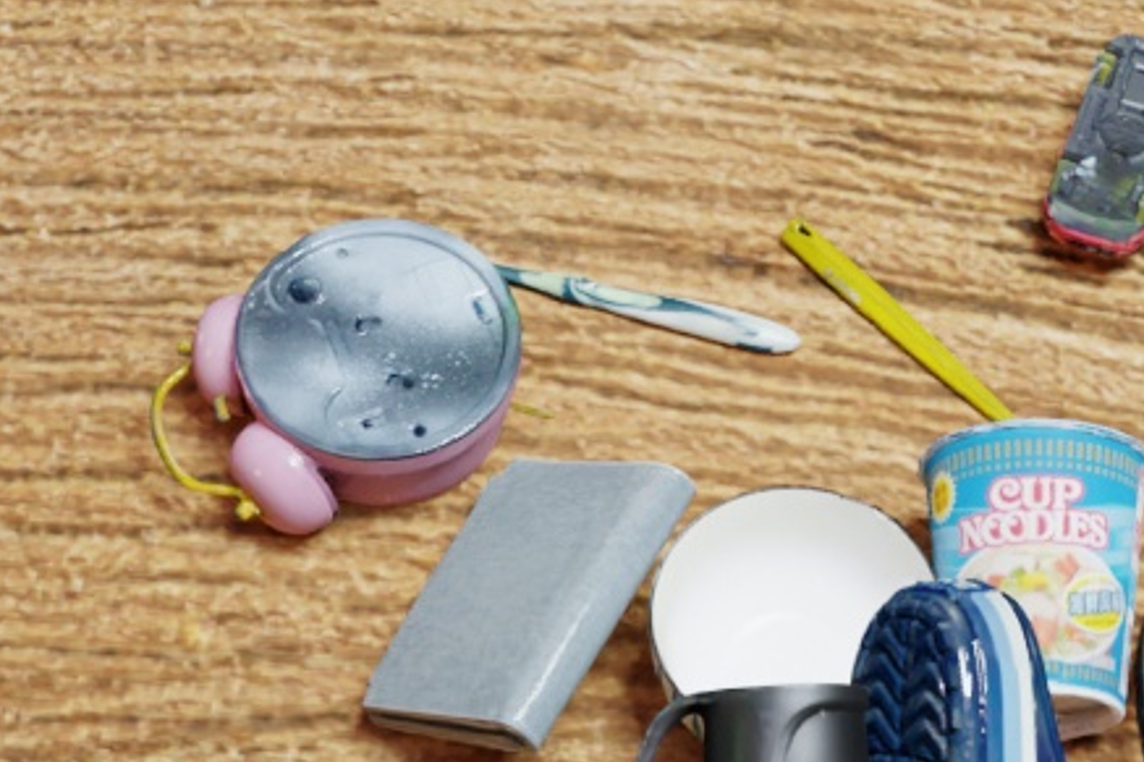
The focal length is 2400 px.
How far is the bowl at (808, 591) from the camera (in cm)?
95.9
